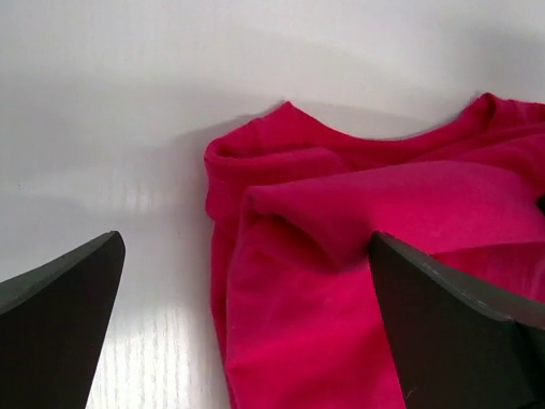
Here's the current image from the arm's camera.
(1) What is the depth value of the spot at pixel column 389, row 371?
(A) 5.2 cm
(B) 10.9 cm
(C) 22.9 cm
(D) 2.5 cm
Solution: (C) 22.9 cm
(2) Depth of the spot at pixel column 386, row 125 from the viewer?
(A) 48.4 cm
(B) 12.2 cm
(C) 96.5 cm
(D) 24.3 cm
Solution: (D) 24.3 cm
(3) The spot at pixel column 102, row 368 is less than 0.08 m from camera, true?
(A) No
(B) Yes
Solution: (A) No
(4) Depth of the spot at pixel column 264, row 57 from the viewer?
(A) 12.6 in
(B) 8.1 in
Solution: (B) 8.1 in
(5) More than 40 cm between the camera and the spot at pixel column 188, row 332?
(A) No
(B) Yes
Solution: (A) No
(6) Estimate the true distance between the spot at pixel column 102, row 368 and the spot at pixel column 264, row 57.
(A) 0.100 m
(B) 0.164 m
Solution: (B) 0.164 m
